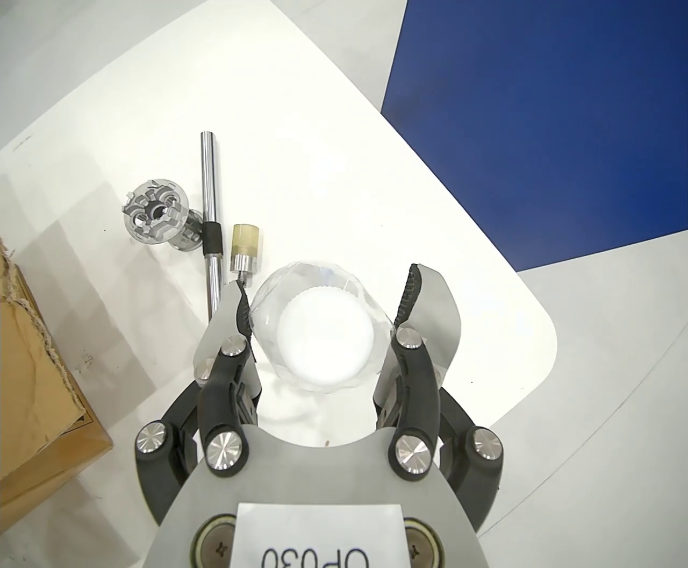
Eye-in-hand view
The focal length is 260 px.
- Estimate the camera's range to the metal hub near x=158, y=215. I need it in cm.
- 22cm
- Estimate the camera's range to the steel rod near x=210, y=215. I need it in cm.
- 26cm
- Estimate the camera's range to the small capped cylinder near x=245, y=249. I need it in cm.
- 24cm
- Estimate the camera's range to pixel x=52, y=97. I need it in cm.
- 105cm
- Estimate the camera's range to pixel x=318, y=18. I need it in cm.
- 107cm
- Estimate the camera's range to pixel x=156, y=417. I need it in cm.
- 25cm
